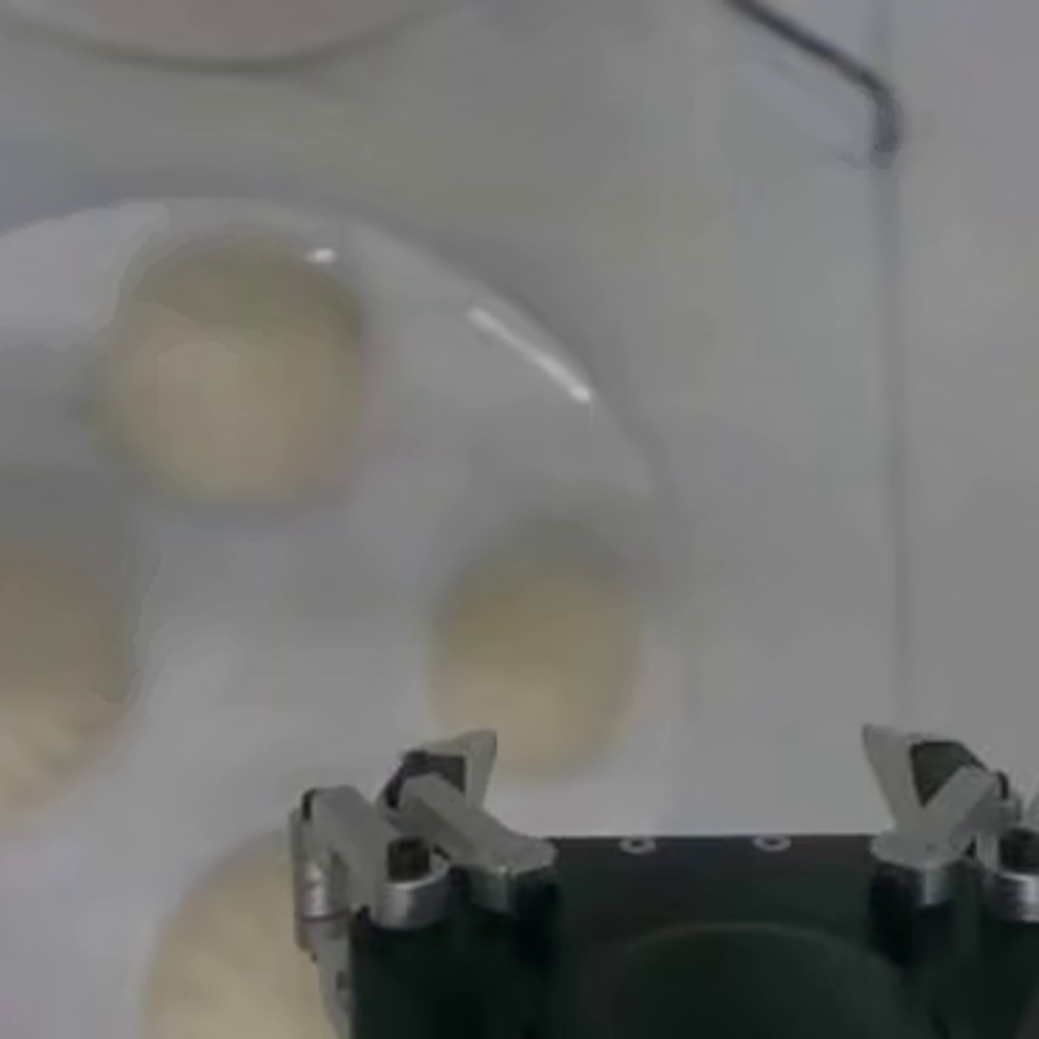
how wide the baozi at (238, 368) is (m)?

approx. 0.086 m

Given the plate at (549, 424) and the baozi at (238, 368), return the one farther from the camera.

the plate

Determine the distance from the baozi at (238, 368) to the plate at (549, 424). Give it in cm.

approx. 13.3 cm

